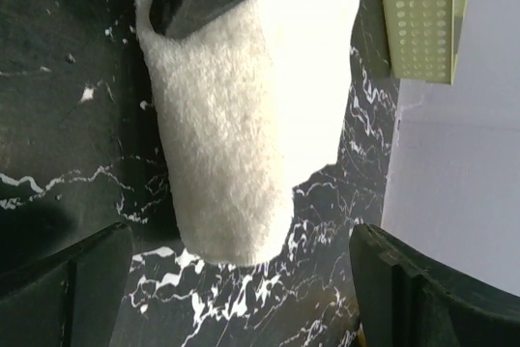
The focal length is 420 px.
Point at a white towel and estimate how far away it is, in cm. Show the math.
Location: (252, 78)
Edges: (217, 262), (246, 0)
Size in the image = √((246 - 217)² + (262 - 0)²) = 264 px
Actual size ≈ 10.9 cm
Distance from the camera = focal length · actual size / size in the image = 420 · 10.9 / 264 = 17.3 cm
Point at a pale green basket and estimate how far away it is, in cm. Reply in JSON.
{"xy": [426, 8], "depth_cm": 49.3}
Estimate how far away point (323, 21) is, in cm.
29.5
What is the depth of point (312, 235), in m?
0.388
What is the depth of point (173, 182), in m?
0.178
